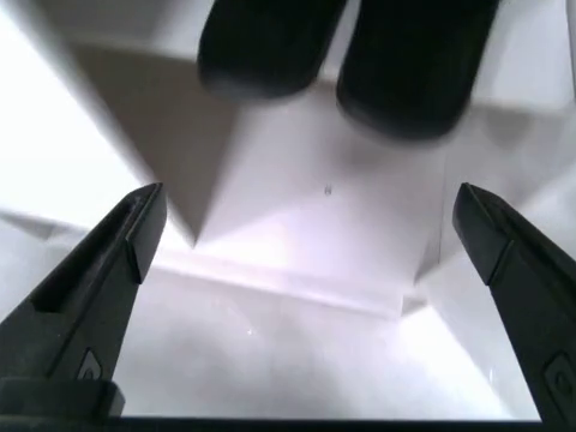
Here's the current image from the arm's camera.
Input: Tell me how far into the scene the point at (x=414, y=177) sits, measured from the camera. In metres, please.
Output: 0.43 metres from the camera.
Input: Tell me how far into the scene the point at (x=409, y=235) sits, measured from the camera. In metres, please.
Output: 0.41 metres from the camera.
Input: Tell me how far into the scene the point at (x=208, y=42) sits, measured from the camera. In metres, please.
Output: 0.22 metres from the camera.
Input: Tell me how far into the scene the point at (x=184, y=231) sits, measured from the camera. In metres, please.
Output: 0.43 metres from the camera.
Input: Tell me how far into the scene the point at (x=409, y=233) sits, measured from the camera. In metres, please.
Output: 0.41 metres from the camera.
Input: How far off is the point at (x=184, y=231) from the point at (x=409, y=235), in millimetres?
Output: About 242 millimetres, straight-line.
